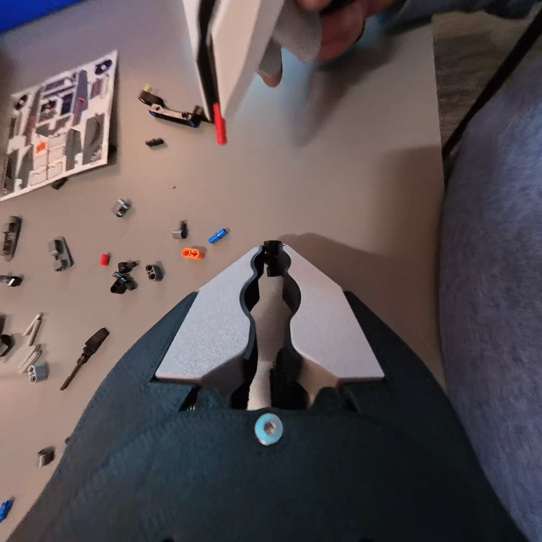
Q: Estimate the camera's range to the spot at pixel [315, 306]. Use cm. Use a full sentence.
A: From where the picture was taken, the spot at pixel [315, 306] is about 8.7 centimeters away.
Q: What's the depth to the spot at pixel [281, 377]? Use cm. Use a full sentence.
A: The distance between the lens and the spot at pixel [281, 377] is 15.2 centimeters.
Q: What is the distance between the camera and the spot at pixel [45, 121]? Use cm. Use a full sentence.
A: Looking through the camera, the spot at pixel [45, 121] is about 25.6 centimeters away.
Q: What depth would a depth sensor at the camera report for the spot at pixel [41, 92]? Use cm. Use a full sentence.
A: The scene depth at the spot at pixel [41, 92] is 27.2 centimeters.
